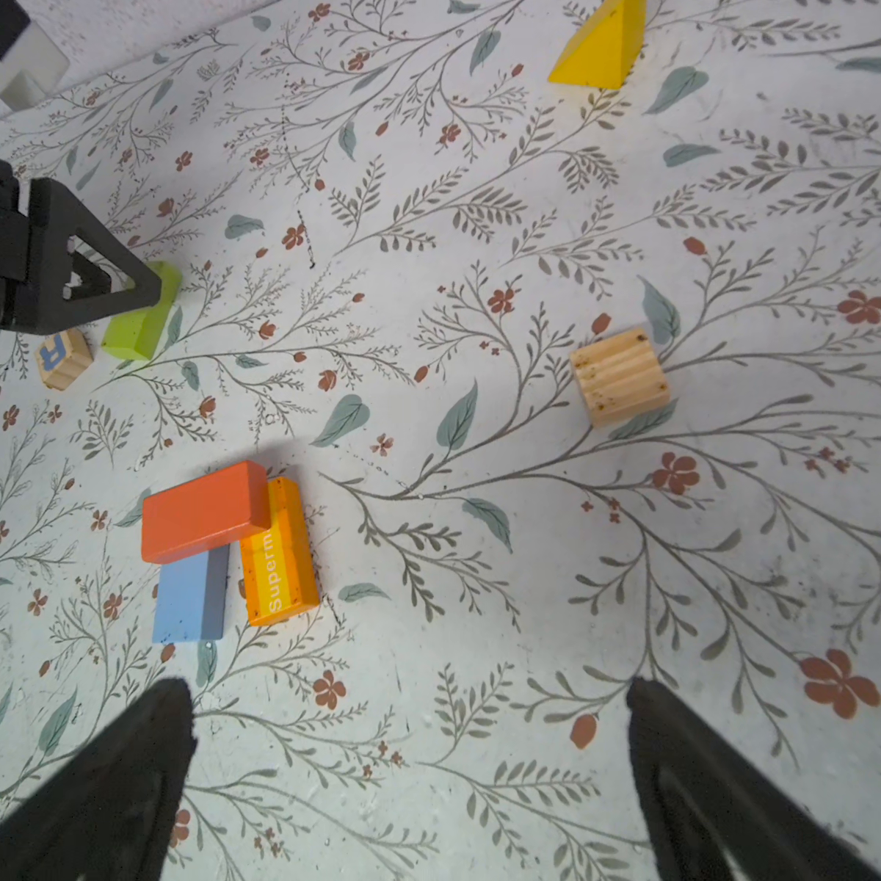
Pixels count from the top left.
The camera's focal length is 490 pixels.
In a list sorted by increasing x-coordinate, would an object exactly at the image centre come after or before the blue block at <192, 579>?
After
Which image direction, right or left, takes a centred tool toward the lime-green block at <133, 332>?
Left
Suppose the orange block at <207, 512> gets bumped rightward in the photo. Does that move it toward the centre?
Yes
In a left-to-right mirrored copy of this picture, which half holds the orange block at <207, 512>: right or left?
Right
